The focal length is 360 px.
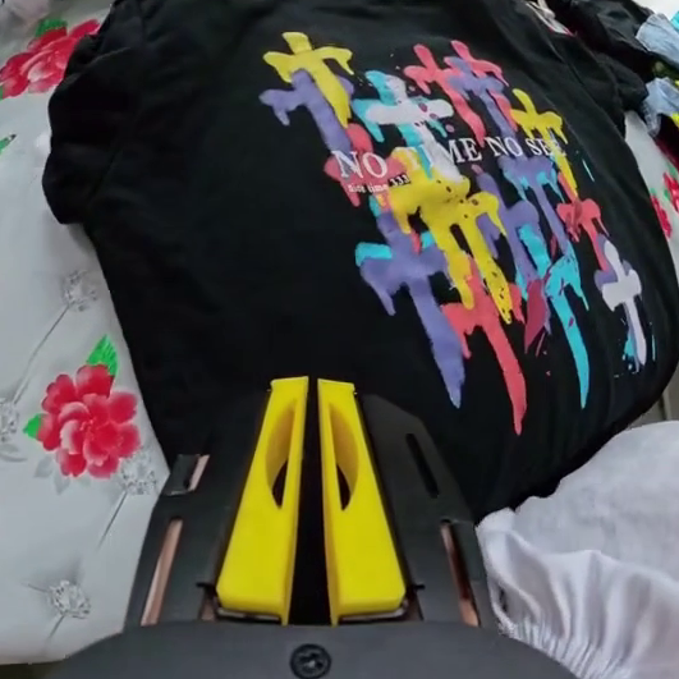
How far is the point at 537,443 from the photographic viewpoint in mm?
387

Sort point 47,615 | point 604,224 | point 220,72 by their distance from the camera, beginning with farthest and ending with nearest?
1. point 604,224
2. point 220,72
3. point 47,615

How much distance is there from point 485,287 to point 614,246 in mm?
311

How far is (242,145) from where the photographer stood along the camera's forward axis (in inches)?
13.90

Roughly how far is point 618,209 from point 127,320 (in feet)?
2.505

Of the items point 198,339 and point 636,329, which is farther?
point 636,329

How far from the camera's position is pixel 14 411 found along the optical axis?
0.273 meters

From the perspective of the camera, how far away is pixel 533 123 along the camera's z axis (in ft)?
1.638

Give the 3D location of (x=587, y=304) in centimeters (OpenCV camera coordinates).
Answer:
(34.9, -5.7, 44.2)

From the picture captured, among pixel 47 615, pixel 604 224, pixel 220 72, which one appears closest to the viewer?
pixel 47 615

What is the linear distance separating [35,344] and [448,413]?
441 millimetres

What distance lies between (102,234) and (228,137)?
166 millimetres

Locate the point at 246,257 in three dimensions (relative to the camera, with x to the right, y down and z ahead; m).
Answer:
(-0.089, -0.081, 0.338)

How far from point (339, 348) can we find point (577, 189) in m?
0.486

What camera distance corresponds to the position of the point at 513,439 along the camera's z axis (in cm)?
37.8

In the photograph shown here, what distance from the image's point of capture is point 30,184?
31.4cm

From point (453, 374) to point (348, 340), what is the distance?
0.391 ft

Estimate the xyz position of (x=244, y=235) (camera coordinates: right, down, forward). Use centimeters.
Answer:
(-9.2, -10.3, 34.1)

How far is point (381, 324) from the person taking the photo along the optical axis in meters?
0.360

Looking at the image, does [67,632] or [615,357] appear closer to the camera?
[67,632]

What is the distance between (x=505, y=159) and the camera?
1.493ft

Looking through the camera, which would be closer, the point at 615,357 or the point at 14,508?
the point at 14,508

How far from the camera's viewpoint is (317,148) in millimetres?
377
